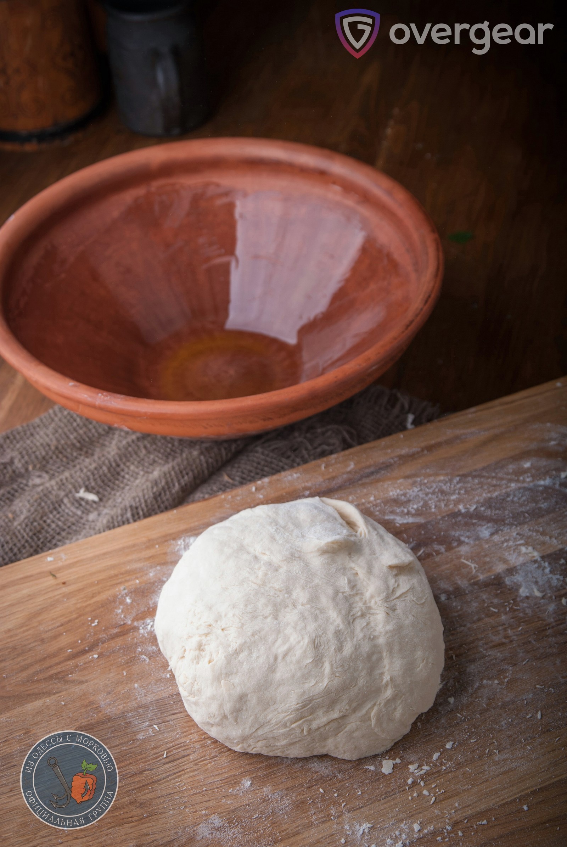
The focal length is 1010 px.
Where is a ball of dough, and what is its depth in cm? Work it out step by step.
Pixel: (303, 632)
Edge pixels: (163, 594), (440, 670)
Apparent size = √((440 − 163)² + (670 − 594)²) = 287 px
Real size ≈ 17.5 cm
Depth = focal length × real size ÷ apparent size = 1010 × 17.5 ÷ 287 = 61.6 cm
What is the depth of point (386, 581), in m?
0.63
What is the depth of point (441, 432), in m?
0.78
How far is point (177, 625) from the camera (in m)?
0.62
